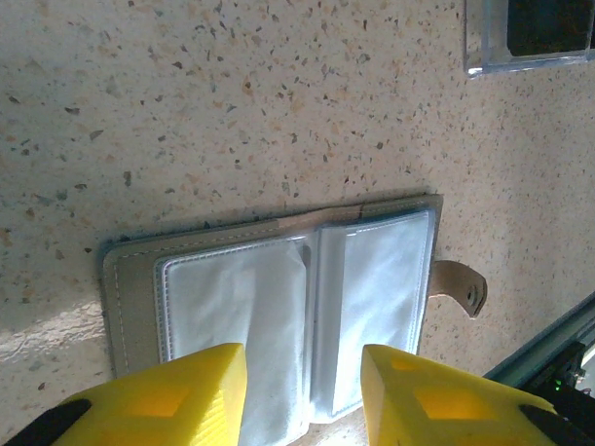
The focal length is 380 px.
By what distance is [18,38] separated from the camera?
3.43 inches

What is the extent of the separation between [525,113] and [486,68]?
0.059 m

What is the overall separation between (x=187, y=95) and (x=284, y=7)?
1.77 inches

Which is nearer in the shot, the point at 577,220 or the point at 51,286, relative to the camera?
the point at 51,286

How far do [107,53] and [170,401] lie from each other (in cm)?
8.7

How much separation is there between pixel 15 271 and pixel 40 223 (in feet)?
0.046

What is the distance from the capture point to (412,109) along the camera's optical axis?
17.2cm

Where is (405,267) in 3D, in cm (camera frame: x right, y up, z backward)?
(5.0, -2.0, -17.5)

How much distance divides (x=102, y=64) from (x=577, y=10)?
0.210m

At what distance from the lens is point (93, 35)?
0.313 feet

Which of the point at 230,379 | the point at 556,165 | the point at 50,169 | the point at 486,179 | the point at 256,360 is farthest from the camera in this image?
the point at 556,165

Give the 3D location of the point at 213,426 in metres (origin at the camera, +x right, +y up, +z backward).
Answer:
(-0.014, -0.035, -0.064)

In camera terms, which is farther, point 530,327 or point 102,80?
point 530,327

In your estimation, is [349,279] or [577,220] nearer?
[349,279]

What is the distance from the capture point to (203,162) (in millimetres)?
121

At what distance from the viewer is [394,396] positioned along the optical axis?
64 mm

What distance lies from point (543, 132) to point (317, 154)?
0.197m

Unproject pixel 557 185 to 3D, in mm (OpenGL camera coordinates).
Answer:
(202, 29, -291)

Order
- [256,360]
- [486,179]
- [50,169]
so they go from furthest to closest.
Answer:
1. [486,179]
2. [256,360]
3. [50,169]

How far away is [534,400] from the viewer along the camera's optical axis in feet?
0.206

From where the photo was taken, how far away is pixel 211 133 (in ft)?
0.394

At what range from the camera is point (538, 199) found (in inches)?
10.88

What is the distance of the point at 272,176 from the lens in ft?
0.450
